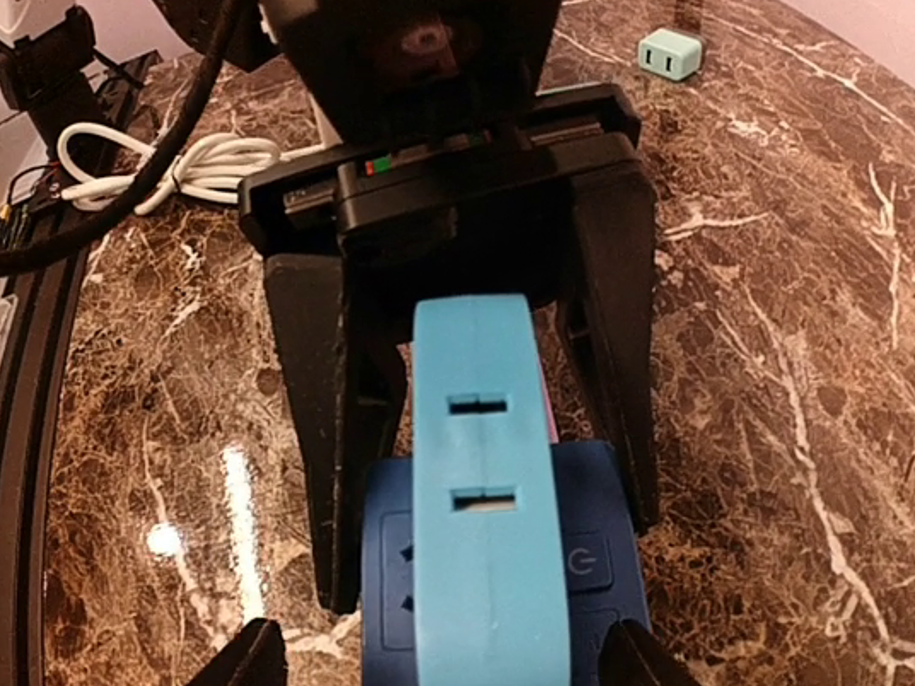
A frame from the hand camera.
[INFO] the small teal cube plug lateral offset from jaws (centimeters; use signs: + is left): -17
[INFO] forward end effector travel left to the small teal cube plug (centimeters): 38
